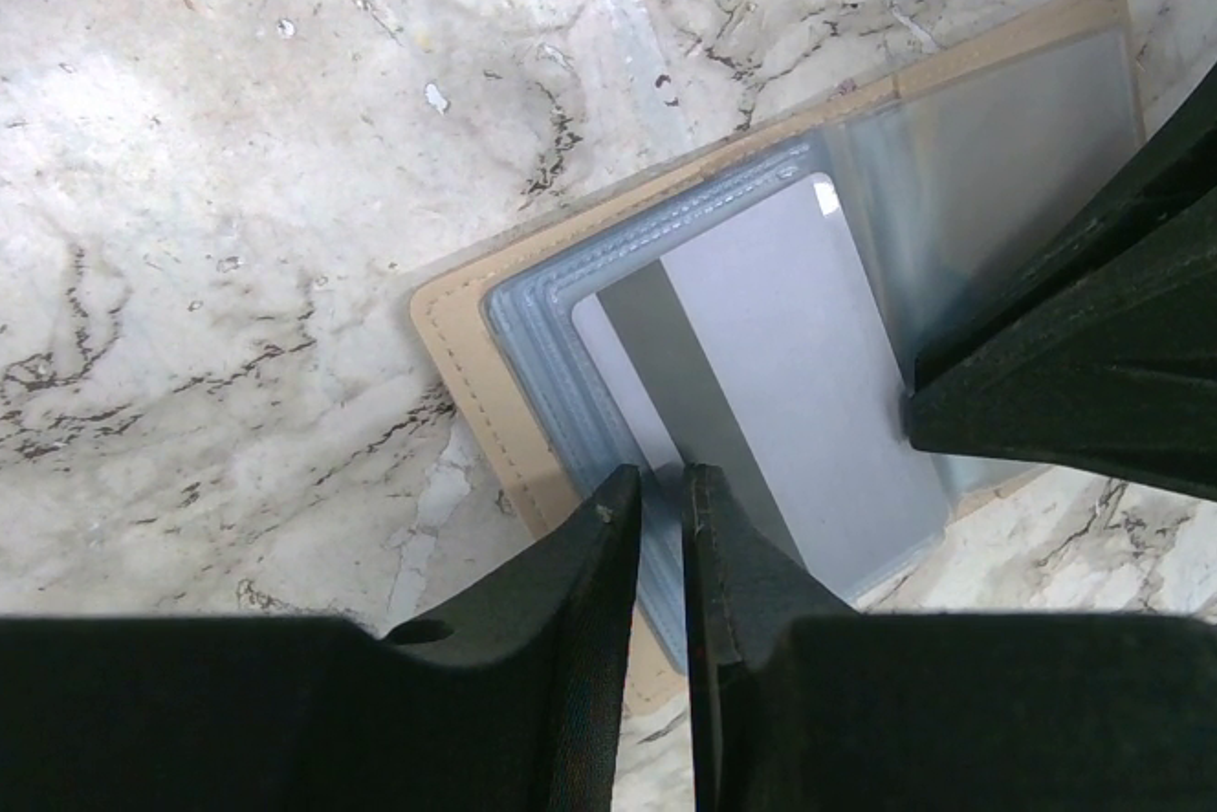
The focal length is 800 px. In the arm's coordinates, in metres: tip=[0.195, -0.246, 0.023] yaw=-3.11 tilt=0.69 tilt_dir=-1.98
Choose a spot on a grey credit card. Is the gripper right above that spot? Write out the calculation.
Grey credit card: at (739, 345)
Where the gripper would land: (655, 473)
Gap right in the image ~ 0.017 m
Gap up in the image ~ 0.024 m
Image right, in the arm's axes = (cos(yaw), sin(yaw)) = (cos(-3.11), sin(-3.11)) = (-1.000, -0.032)
Image up, in the arm's axes = (-sin(yaw), cos(yaw)) = (0.032, -1.000)
Move = gap right * image right + gap up * image up = 0.017 * (-1.000, -0.032) + 0.024 * (0.032, -1.000) = (-0.016, -0.025) m
Goal = tip + move = (0.195, -0.246) + (-0.016, -0.025) = (0.179, -0.271) m
Length of the move = sqrt((-0.016)**2 + (-0.025)**2) = 0.030 m
Lined up (within 0.02 m)? 0.030 >= 0.02, so no
